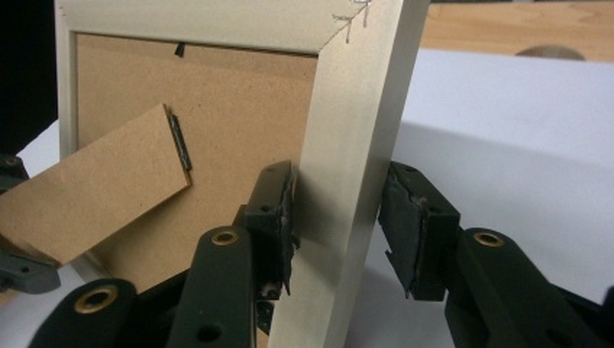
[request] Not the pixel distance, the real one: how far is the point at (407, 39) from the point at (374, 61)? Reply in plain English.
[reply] About 1.2cm.
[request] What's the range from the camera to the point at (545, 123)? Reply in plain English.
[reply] 19.8cm from the camera.
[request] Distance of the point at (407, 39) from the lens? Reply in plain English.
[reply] Maybe 8.2cm.
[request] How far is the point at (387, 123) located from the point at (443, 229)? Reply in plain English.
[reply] Roughly 3.2cm in a straight line.
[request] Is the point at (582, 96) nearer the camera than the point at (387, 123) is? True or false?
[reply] False
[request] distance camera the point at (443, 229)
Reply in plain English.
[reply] That's 7.3cm.
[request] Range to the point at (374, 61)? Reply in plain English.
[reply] I'd estimate 8.0cm.
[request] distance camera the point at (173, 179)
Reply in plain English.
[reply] The camera is 16.6cm from the point at (173, 179).
